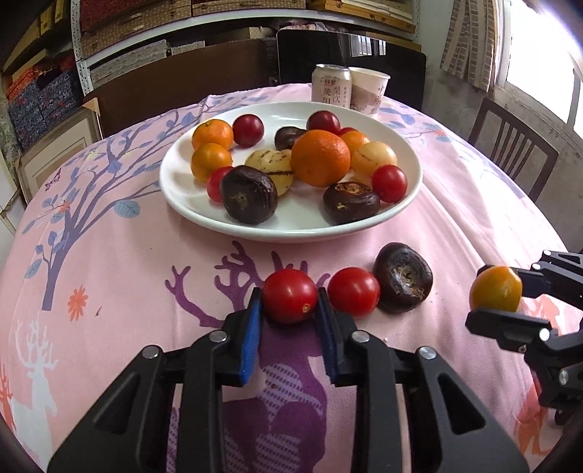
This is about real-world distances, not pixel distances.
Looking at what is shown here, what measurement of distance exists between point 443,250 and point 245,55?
1086 millimetres

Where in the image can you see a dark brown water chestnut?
(403, 278)

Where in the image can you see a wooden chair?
(510, 146)

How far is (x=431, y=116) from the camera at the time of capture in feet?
3.773

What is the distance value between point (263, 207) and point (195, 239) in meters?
0.063

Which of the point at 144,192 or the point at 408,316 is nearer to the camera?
the point at 408,316

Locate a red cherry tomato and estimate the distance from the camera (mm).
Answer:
[288, 291], 108 mm

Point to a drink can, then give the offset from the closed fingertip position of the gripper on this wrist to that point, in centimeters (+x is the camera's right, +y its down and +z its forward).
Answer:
(331, 86), offset (6.4, -26.5, 14.4)

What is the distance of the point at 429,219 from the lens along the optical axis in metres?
0.180

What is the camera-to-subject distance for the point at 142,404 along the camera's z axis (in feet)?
0.132

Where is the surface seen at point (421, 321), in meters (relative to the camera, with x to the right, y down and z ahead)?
(0.087, 0.054, 0.122)

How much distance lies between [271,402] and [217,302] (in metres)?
0.070

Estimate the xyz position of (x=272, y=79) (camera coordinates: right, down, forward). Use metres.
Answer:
(-0.078, -0.777, 0.879)

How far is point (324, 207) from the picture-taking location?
6.34 inches

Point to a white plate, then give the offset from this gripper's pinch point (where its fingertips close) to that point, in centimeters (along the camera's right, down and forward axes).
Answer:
(292, 233), offset (0.2, -3.8, -0.8)

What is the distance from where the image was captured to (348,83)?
274mm

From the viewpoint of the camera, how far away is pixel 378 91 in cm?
28.6

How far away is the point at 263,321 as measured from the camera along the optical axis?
0.126m

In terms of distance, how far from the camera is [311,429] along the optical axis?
0.283 ft

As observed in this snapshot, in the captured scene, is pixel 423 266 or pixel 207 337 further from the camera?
pixel 423 266

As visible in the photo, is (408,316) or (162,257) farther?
(162,257)

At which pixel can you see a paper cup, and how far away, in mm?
[370,91], 287 mm

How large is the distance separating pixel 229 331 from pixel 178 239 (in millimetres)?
108
